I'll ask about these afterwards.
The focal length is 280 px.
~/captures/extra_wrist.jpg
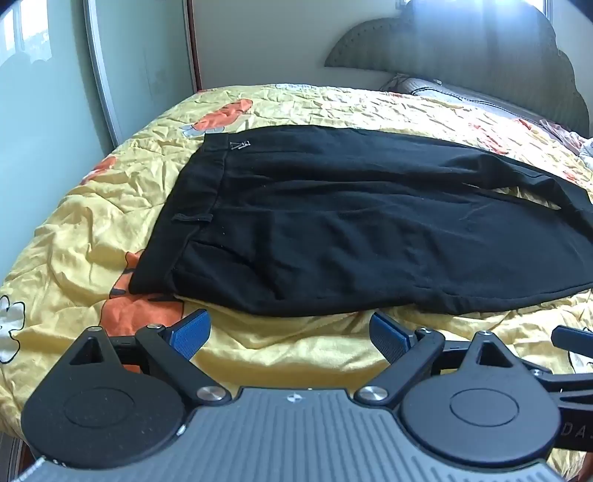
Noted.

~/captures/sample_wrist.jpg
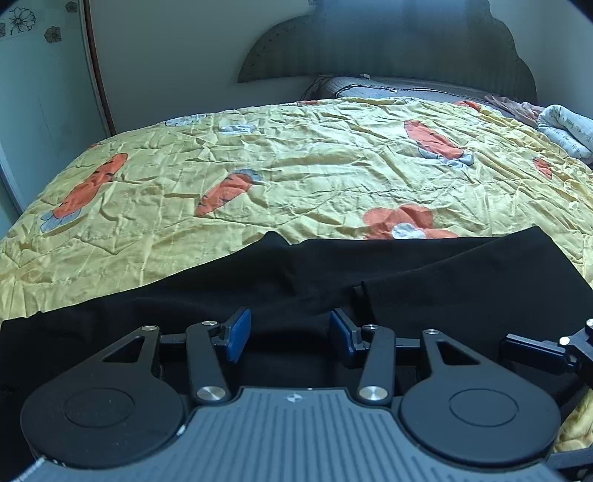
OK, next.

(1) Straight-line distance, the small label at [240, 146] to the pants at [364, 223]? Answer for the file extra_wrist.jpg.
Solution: ~22.7 centimetres
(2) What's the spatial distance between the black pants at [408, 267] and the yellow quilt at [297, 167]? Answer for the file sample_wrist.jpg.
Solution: ~20.4 centimetres
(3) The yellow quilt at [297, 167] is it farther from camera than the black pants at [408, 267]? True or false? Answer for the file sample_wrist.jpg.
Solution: true
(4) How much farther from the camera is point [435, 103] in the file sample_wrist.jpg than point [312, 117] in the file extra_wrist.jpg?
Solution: 16.0 centimetres
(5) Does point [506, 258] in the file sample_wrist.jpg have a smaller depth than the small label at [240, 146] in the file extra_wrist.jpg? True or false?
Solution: true
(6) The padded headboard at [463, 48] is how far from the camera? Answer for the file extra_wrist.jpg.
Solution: ~99.1 centimetres
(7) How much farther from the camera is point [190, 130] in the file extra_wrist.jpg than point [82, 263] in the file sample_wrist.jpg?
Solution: 22.4 centimetres
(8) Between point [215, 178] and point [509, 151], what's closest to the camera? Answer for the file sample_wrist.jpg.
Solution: point [215, 178]
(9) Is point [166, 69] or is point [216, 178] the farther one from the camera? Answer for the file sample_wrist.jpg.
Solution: point [166, 69]
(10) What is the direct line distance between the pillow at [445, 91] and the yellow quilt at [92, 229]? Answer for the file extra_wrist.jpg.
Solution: ~136.7 centimetres
